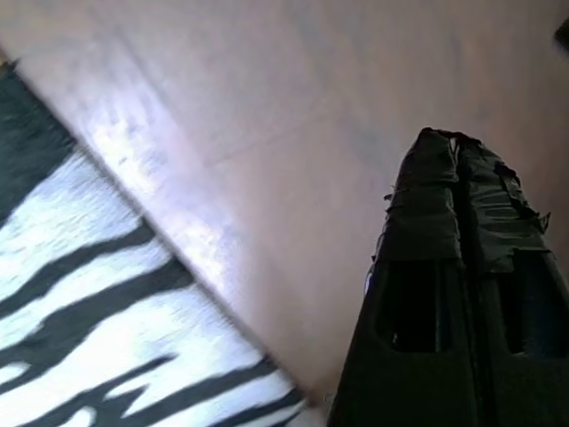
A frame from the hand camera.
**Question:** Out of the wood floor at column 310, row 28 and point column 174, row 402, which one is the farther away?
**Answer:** Point column 174, row 402.

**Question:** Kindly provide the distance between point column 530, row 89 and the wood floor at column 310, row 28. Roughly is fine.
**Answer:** Roughly 24 cm.

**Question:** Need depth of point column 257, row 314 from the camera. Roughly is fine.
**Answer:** Roughly 77 cm.

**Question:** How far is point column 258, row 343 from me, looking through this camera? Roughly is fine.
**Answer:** Roughly 80 cm.

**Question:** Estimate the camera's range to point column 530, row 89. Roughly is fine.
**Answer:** Roughly 62 cm.

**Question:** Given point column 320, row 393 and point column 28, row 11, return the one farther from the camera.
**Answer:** Point column 320, row 393.

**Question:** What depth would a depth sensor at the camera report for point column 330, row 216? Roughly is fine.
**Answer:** Roughly 70 cm.

